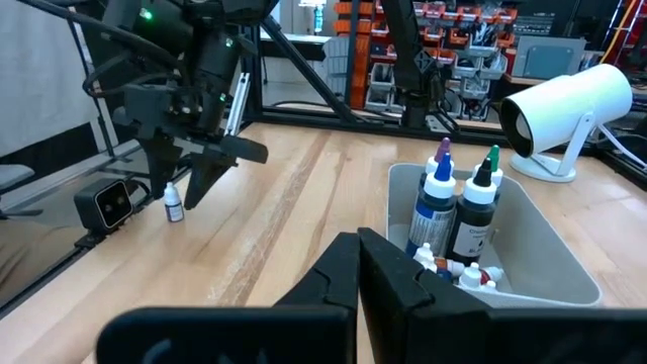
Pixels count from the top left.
Input: If someone denied that the bottle seen at (475,205) is nearer the camera than the white cylinder seen at (542,111), would they be wrong or right?
Output: Wrong
Input: To bring the tray seen at (547,281) to the middle of the view, should the viewport pan right or left?
Output: Right
Input: After a vertical flip (top swapped with bottom), which half of the image would the bottle seen at (475,205) be in, left or right?
Output: Right
Input: Swinging the camera left or right: which one points it more away from the white cylinder seen at (542,111)?
Output: Left
